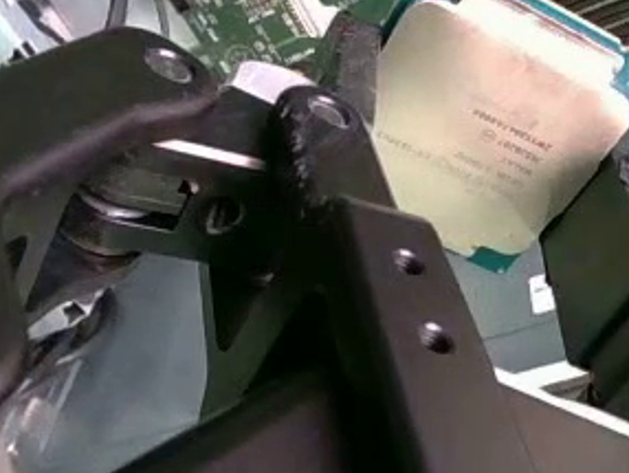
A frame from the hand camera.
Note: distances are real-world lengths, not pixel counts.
Could you work out the distance between the spot at (581, 278) and the spot at (16, 12)?
=> 7.8in
Is the spot at (502, 170) at a shallower depth than the spot at (416, 394)? Reply YES or NO.
=> NO
how far away is the spot at (357, 14) from the camera in this shot
=> 12.9in
depth from camera for the spot at (581, 278)
=> 5.4in
For this image, determine the depth of the spot at (16, 12).
=> 10.5in
How far off is the spot at (504, 221) from whoever took this picture?
=> 6.0in
